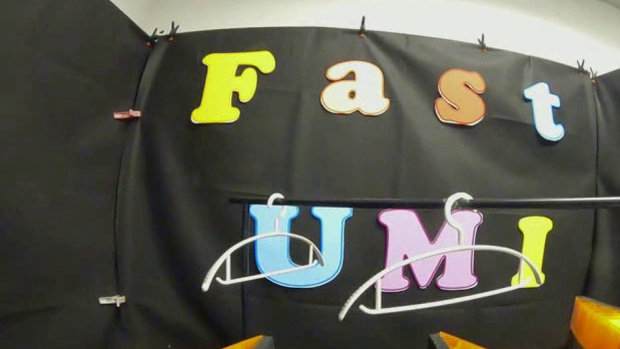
(1) Compute the depth of the point at (498, 96) in camera coordinates.
(A) 1.047 m
(B) 0.382 m
(C) 0.633 m
Solution: A
(2) The point at (213, 324) is how far from the camera?
(A) 1.421 m
(B) 0.962 m
Solution: B
(3) If I'm looking through this camera, how far away is the point at (286, 312)?
(A) 0.485 m
(B) 0.940 m
Solution: B
